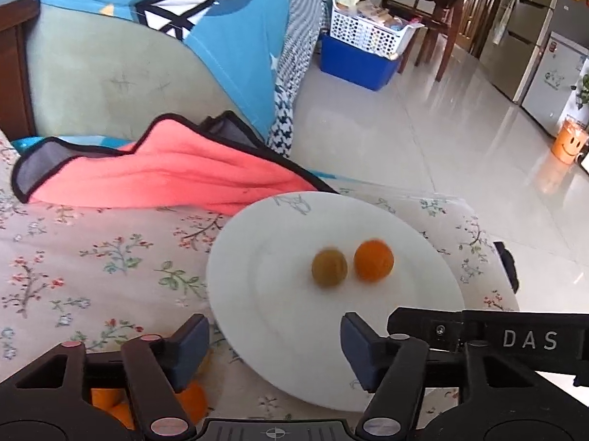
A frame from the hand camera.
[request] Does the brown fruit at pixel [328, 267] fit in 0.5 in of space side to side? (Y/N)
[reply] N.
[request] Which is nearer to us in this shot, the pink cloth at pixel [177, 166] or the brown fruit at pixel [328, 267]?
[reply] The brown fruit.
